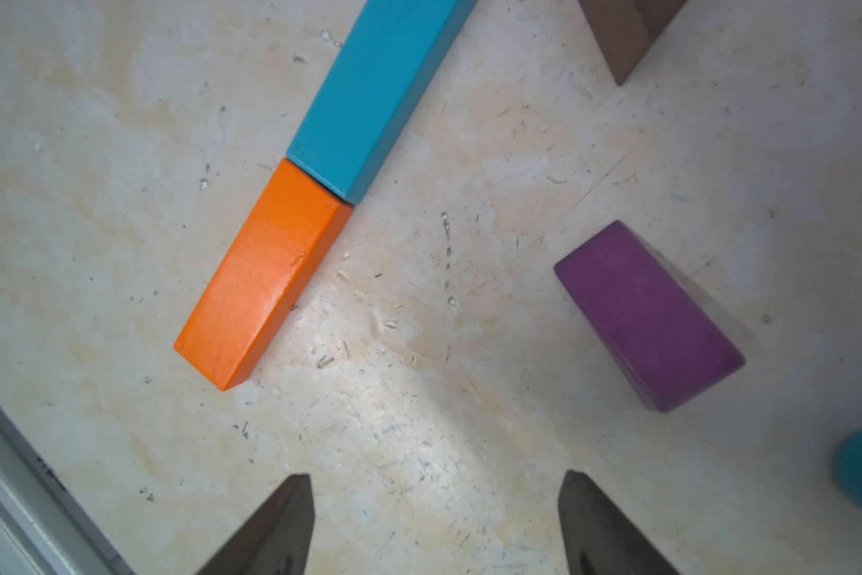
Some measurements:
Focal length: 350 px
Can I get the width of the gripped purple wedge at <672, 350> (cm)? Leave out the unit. 3.1
